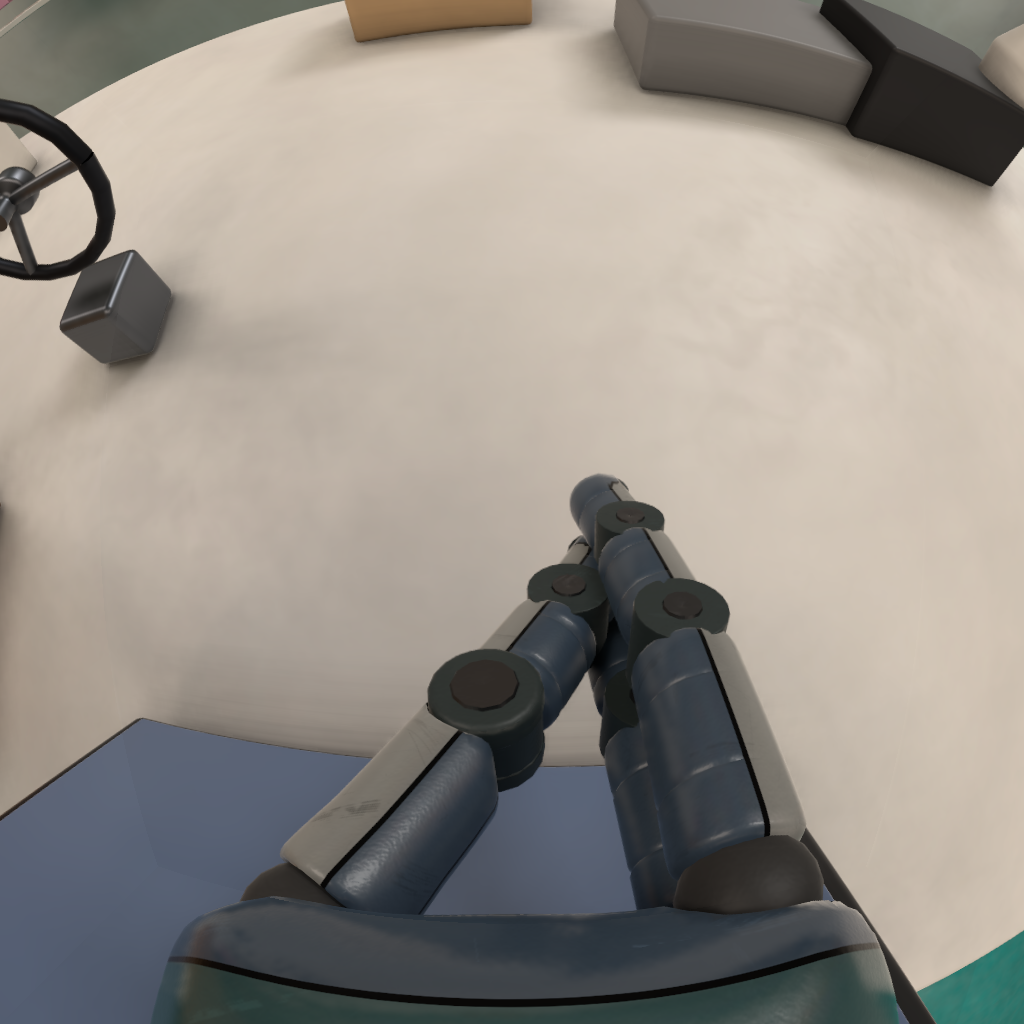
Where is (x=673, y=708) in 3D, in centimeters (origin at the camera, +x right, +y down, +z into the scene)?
(2.0, 2.4, 5.9)

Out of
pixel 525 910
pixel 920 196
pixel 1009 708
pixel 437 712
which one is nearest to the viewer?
pixel 437 712

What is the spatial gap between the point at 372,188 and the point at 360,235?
44 millimetres

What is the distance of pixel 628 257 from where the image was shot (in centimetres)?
25.5

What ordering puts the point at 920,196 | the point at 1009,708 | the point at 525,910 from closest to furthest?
the point at 525,910, the point at 1009,708, the point at 920,196

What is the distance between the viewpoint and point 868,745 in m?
0.19

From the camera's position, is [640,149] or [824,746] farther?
[640,149]

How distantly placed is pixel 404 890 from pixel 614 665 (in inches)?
2.18

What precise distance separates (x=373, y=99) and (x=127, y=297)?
246 mm

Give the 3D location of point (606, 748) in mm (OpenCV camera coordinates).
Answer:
(16, 40, 81)

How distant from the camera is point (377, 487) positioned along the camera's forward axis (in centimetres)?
22.6

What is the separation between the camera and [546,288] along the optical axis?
251 mm

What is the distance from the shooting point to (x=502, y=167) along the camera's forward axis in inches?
10.96

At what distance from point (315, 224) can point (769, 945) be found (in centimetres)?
35.2

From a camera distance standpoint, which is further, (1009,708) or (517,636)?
(1009,708)

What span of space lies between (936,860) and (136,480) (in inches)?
18.64

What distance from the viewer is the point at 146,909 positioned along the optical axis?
7.9cm

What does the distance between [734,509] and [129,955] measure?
0.26m

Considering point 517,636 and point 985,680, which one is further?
point 985,680

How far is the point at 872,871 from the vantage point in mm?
168

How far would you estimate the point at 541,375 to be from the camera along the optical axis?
237 millimetres

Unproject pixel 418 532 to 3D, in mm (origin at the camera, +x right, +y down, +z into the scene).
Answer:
(-40, 9, 220)

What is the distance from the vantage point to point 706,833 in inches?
1.71
